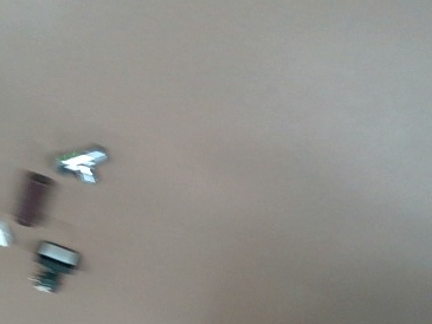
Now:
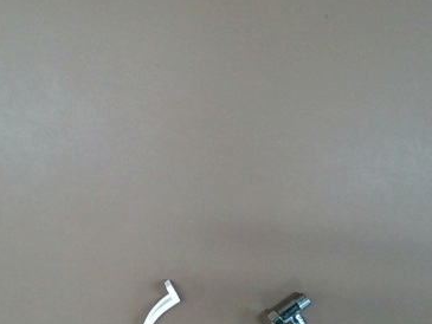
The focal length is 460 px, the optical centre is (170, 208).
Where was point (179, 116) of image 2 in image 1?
out of view
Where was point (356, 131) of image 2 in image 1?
out of view
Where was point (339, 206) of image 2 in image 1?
[171, 63]
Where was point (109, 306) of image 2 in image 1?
out of view
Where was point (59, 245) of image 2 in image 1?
out of view
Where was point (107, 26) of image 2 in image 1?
out of view
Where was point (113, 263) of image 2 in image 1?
out of view
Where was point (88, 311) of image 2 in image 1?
out of view
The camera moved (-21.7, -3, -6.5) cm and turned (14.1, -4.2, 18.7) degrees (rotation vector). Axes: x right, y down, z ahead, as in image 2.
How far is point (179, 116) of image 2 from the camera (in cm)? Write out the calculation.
Same point in image 1: out of view, so can't triangulate
Estimated depth ≈ 59.3 cm
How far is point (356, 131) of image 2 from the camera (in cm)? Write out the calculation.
Same point in image 1: out of view, so can't triangulate
Estimated depth ≈ 60.4 cm
